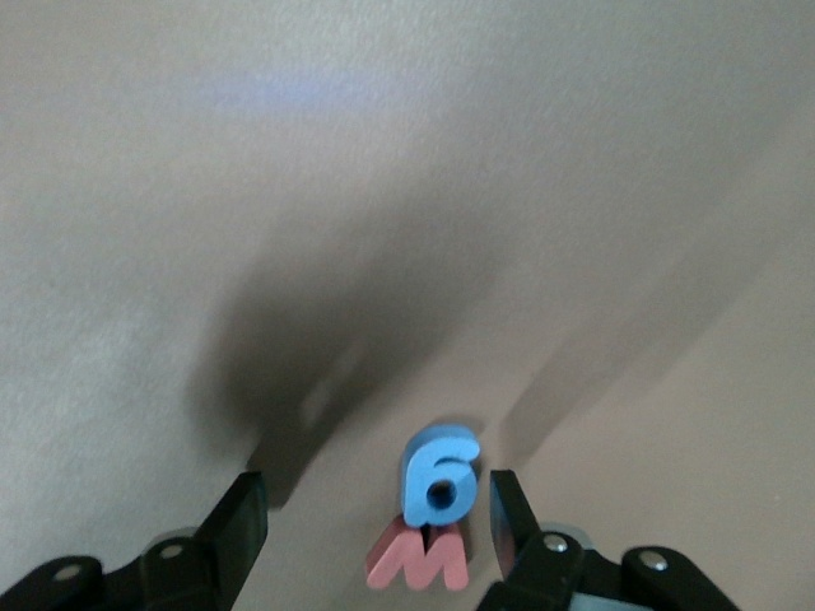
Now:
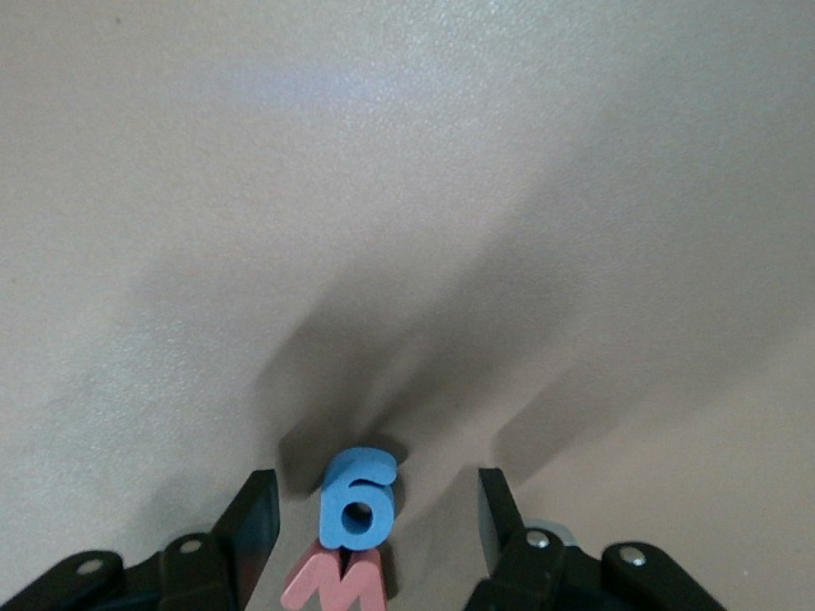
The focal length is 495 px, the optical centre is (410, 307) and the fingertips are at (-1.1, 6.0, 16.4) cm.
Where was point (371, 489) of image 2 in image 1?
[455, 466]
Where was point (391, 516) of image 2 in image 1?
[474, 489]
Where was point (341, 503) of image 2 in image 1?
[427, 482]
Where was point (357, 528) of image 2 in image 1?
[440, 504]
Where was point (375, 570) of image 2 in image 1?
[457, 543]
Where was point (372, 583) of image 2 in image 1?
[455, 555]
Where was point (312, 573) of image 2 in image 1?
[398, 551]
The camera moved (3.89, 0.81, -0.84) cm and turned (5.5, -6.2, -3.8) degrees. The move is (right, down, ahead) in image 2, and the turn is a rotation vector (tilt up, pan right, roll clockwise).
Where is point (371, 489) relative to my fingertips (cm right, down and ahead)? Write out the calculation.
Match in image 1: (455, 466)
Lens distortion: small
Without the rotation = (455, 466) rotated by (-5.5, 6.2, 3.8) degrees = (500, 528)
Shift in x = 500 − 371 = 129 px
Pixels from centre = 500 − 410 = 90 px
Depth = (focal length × move right − pixels from centre × move ahead) ÷ shift = (495 × 3.89 − 90 × (-0.84)) ÷ 129 = (1925.55 − (-75.6)) ÷ 129 = 2001.15 ÷ 129 = 15.5 cm
Right of the camera = (x − centre x) × depth ÷ focal length = (371 − 410) × 15.5 ÷ 495 = -1.2 cm
Down from the camera = (y − centre y) × depth ÷ focal length = (489 − 307) × 15.5 ÷ 495 = 5.7 cm
From the fingertips = (right, down, depth) − fingertips = (-1.2, 5.7, 15.5) − (-1.1, 6.0, 16.4) = (-0.1, -0.3, -0.9) cm
Between the fingers? yes
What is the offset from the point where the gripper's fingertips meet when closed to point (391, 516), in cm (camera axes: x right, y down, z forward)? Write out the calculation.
Match in image 1: (474, 489)
Lens distortion: small
Without the rotation = (474, 489) rotated by (-5.5, 6.2, 3.8) degrees = (519, 555)
Shift in x = 519 − 391 = 128 px
Pixels from centre = 519 − 410 = 109 px
Depth = (focal length × move right − pixels from centre × move ahead) ÷ shift = (495 × 3.89 − 109 × (-0.84)) ÷ 128 = (1925.55 − (-91.56)) ÷ 128 = 2017.11 ÷ 128 = 15.8 cm
Right of the camera = (x − centre x) × depth ÷ focal length = (391 − 410) × 15.8 ÷ 495 = -0.6 cm
Down from the camera = (y − centre y) × depth ÷ focal length = (516 − 307) × 15.8 ÷ 495 = 6.7 cm
From the fingertips = (right, down, depth) − fingertips = (-0.6, 6.7, 15.8) − (-1.1, 6.0, 16.4) = (0.5, 0.7, -0.6) cm
Between the fingers? yes
